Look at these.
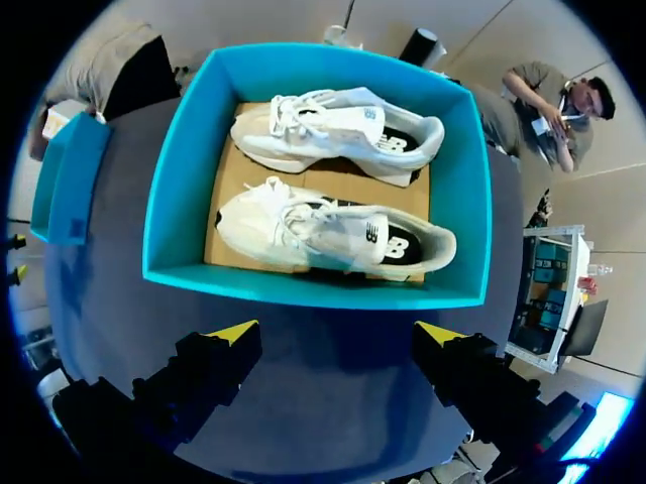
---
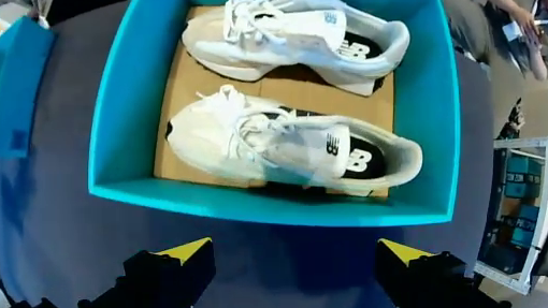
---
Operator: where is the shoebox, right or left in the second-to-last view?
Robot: right
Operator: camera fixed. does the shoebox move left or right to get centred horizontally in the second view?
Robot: left
